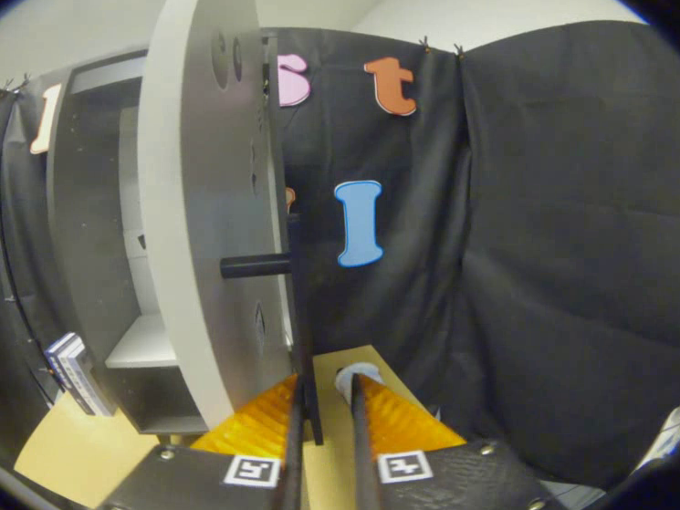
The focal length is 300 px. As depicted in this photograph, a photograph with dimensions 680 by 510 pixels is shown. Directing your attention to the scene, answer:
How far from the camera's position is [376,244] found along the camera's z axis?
1.006 meters

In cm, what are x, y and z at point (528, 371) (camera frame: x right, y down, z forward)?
(59.9, 41.5, 74.1)

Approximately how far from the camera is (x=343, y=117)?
87.5 centimetres

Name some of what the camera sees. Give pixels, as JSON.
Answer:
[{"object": "open cabinet door", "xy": [193, 224]}, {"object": "vertical door handle", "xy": [305, 351]}, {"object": "small box", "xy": [77, 371]}]

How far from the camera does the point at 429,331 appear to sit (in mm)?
1139

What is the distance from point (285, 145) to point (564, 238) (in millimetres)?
865

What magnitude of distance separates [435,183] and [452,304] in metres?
0.540

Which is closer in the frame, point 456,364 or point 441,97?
point 441,97

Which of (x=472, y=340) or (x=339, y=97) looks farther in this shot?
(x=472, y=340)

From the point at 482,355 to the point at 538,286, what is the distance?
16.48 inches

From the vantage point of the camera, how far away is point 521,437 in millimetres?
707

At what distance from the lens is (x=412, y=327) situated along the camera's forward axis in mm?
1105

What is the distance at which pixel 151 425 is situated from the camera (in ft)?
1.406

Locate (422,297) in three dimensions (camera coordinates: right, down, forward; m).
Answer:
(0.308, 0.182, 1.080)

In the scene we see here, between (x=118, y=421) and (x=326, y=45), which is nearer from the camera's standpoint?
(x=118, y=421)

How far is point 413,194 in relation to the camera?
98.0 cm

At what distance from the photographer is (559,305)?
2.148ft

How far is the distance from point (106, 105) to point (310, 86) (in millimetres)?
641
